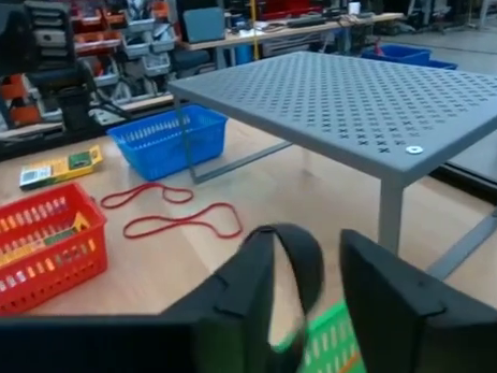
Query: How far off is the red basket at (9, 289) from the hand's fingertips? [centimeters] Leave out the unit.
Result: 29.0
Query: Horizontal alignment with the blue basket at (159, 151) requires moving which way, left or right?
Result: left
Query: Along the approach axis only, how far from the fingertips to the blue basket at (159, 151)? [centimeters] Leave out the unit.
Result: 36.0
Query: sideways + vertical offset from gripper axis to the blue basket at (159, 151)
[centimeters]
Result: left by 16.5, then down by 6.8
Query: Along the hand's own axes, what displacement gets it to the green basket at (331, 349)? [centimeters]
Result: right by 2.5, then down by 11.1, then forward by 6.4
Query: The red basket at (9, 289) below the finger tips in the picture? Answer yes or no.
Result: Yes.
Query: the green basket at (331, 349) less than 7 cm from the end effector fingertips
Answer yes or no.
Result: No.
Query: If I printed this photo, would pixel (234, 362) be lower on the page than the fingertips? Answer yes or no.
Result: Yes.
